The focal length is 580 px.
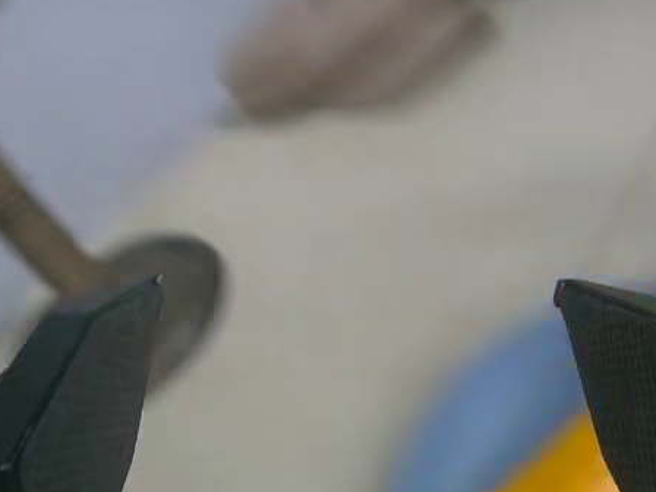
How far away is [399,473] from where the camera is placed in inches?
8.45

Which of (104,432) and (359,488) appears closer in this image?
(104,432)

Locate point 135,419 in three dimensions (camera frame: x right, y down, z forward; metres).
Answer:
(-0.029, 0.026, 0.086)

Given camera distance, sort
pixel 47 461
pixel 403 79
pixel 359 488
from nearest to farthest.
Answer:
pixel 47 461 → pixel 359 488 → pixel 403 79

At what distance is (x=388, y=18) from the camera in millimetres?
410

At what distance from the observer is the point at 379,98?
0.40 m

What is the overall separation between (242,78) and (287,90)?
0.04 metres

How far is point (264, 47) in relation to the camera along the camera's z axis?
0.42m

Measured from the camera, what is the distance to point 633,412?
8.1 centimetres

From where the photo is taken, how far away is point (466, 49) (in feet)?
1.36

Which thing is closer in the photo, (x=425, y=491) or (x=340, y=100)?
(x=425, y=491)

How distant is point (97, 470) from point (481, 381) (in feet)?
0.53

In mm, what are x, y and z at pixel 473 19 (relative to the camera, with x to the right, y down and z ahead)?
(109, -170, 437)

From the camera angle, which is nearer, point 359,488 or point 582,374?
point 582,374

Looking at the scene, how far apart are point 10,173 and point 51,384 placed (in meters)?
0.26

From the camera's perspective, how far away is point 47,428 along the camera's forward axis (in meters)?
0.06

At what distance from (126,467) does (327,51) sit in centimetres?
37.0

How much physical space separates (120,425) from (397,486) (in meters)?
0.14

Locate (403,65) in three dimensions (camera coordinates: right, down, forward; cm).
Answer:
(5.2, -12.4, 39.9)

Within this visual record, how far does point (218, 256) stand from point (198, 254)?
13 millimetres

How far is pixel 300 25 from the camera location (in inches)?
15.91

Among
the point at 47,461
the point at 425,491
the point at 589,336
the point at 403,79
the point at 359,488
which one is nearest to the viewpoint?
the point at 47,461

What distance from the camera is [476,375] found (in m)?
0.21
